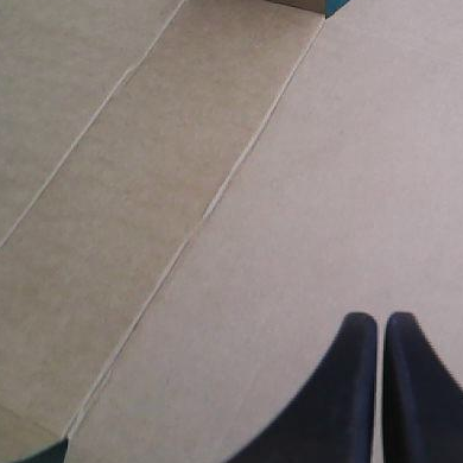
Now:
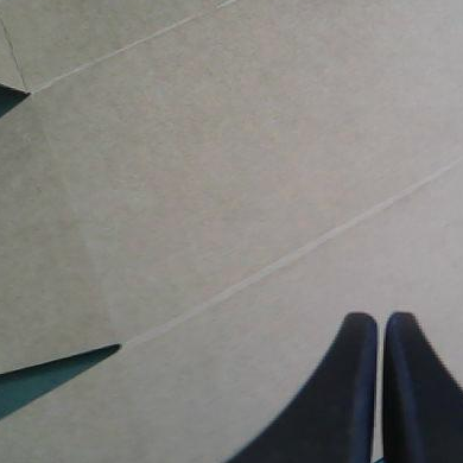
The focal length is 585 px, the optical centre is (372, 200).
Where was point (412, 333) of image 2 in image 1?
on the gripper
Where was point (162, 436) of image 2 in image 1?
out of view
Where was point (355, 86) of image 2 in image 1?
[332, 293]
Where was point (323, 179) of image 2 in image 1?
hidden
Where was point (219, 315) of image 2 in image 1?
out of view
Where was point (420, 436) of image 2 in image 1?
on the gripper
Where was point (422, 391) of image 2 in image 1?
on the gripper
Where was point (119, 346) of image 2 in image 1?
out of view
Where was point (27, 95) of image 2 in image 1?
out of view
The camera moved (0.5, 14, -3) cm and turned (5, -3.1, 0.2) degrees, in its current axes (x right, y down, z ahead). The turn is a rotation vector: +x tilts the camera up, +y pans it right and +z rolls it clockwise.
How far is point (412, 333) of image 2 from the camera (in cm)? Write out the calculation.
Match in image 1: it moves with the camera, so can't triangulate
Depth: about 10.9 cm
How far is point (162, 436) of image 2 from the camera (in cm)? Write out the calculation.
Match in image 1: out of view, so can't triangulate
Depth: about 24.5 cm
